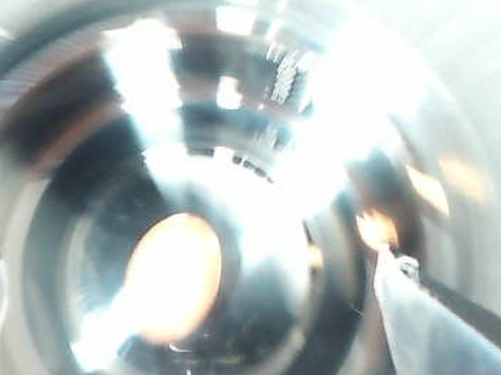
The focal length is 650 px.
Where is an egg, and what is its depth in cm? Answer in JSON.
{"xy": [171, 276], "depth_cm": 34.0}
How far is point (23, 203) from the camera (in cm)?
30.4
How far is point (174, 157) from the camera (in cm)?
34.3
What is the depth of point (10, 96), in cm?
27.8
